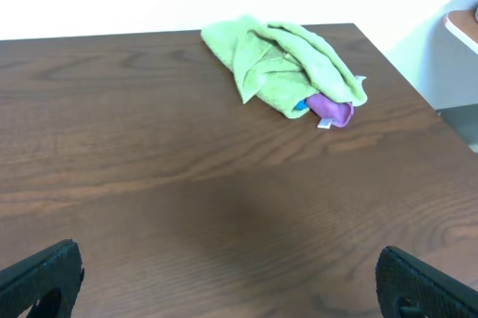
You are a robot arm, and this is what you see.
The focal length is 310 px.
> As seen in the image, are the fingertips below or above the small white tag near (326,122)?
In the image, the fingertips are below the small white tag near (326,122).
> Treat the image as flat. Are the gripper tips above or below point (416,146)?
In the image, the gripper tips are below point (416,146).
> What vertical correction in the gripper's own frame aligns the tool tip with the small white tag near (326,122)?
It's 3.3 inches down in the gripper's frame.
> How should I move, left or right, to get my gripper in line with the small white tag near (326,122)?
I'm going with right.
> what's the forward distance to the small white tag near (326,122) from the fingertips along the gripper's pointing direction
The small white tag near (326,122): 15.9 inches.
